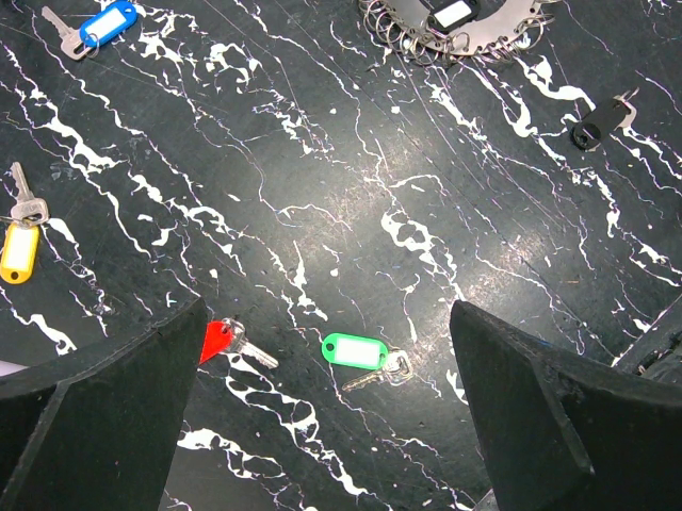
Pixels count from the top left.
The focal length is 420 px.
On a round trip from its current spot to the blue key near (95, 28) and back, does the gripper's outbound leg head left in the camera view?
yes
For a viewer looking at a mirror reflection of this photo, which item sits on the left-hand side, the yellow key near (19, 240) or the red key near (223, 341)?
the red key
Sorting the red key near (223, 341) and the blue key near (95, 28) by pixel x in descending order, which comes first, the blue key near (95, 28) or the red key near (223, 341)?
the red key
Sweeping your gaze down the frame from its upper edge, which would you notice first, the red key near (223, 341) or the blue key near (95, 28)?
the blue key
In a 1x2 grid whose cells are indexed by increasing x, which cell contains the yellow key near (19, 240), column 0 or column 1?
column 0
